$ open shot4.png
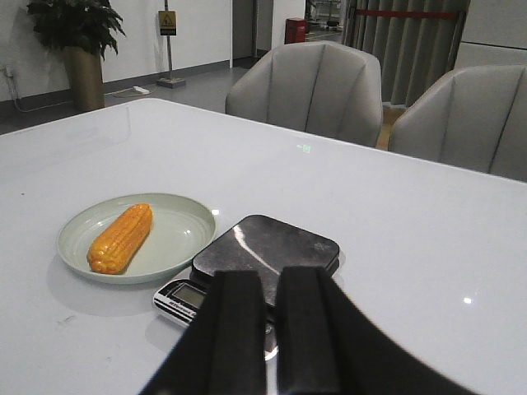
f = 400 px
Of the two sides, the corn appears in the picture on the left.
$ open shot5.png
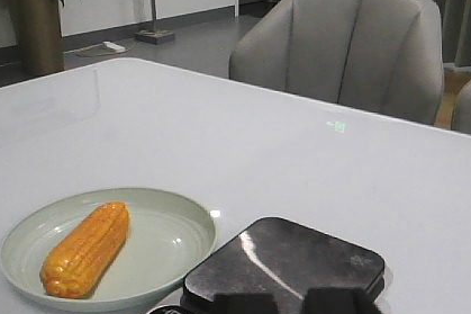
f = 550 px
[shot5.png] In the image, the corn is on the left.
